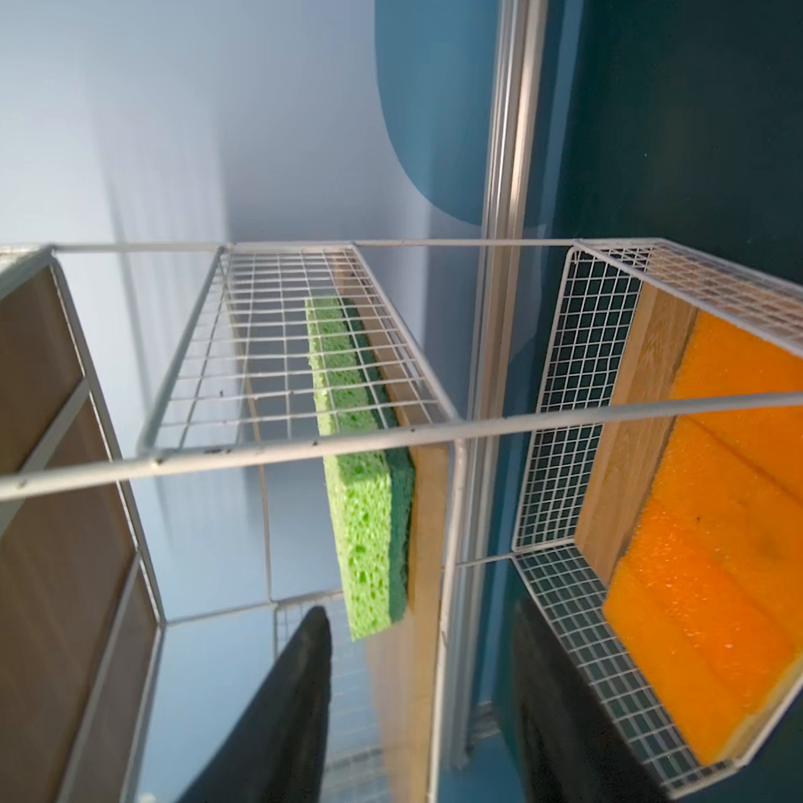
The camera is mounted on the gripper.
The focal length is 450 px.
lateral offset of the green sponge from the gripper fingers?
0.4 in left
Along the approach direction, how far is the green sponge past the fingertips?
1.6 in
